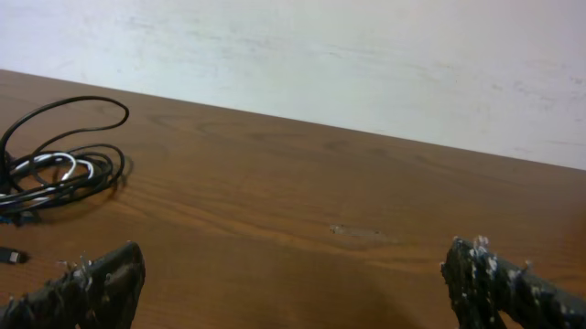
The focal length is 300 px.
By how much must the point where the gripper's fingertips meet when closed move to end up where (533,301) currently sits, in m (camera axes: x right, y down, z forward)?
(0.052, -0.006, -0.032)

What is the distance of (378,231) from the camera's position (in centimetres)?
35.6

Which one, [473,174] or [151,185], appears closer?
[151,185]

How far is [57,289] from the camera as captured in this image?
0.068m

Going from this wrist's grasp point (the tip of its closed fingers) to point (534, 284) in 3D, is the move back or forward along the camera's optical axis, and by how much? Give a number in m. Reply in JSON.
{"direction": "back", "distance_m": 0.030}

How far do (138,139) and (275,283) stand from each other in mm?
341

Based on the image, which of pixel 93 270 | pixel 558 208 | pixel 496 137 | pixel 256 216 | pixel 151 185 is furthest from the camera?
pixel 496 137

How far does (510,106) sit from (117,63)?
2.565 feet

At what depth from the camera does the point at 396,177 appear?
1.527ft

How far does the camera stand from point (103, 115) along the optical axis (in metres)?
0.539

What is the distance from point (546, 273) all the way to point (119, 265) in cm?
42.2

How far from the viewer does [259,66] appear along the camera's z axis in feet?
1.894

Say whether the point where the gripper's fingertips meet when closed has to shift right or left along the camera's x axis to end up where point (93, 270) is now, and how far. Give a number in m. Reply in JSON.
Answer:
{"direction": "left", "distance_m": 0.051}

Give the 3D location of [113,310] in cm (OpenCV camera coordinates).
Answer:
(-5.0, 4.2, 8.3)

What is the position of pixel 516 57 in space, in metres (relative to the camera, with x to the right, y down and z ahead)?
(0.387, -0.181, 0.502)

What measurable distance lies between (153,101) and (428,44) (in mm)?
539

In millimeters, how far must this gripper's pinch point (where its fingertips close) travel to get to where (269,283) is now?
202

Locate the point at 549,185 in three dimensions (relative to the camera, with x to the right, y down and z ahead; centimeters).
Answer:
(43.8, 3.9, 49.6)

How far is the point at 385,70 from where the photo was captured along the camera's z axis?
54.5 centimetres

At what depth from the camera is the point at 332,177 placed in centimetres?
44.6

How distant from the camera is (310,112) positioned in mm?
610

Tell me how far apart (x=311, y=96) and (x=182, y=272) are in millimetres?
418

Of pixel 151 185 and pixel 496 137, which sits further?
pixel 496 137

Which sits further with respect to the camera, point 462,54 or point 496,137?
point 496,137

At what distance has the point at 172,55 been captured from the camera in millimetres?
593

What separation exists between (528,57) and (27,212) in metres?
0.743

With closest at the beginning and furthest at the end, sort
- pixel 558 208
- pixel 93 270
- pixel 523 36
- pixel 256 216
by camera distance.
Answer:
pixel 93 270 < pixel 256 216 < pixel 558 208 < pixel 523 36
